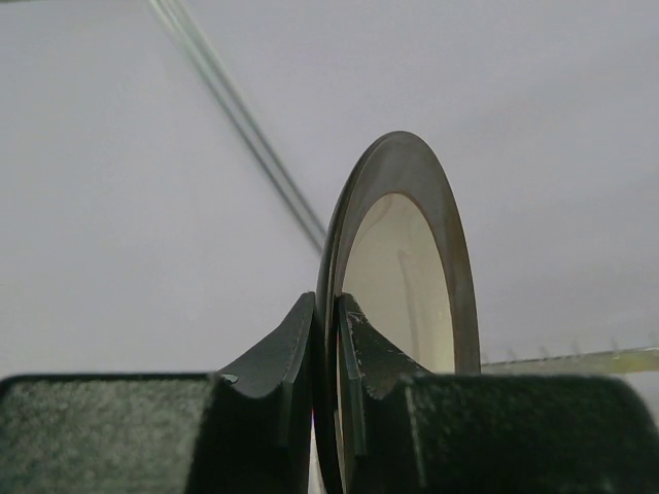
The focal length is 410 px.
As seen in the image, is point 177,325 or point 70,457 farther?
point 177,325

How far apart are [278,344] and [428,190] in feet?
0.56

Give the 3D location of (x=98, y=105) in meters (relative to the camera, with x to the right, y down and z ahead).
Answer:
(-0.253, -0.160, 0.432)

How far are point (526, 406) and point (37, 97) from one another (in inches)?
19.44

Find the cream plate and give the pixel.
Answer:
(403, 279)

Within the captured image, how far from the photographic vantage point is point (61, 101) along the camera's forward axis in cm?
40.3

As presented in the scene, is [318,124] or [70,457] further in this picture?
[318,124]

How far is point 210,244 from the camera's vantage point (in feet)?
1.66

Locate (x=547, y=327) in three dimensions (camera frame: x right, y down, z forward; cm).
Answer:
(33.7, 11.6, 62.7)

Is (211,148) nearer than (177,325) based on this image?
No

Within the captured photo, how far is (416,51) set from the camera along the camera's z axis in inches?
19.04

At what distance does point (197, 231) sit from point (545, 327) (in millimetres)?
537

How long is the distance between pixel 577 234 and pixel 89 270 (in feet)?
1.90

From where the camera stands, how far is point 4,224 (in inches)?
13.55

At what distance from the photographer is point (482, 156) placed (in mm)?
521

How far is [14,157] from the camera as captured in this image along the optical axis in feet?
1.19

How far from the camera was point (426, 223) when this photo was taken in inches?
9.63

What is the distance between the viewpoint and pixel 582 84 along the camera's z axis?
441 millimetres
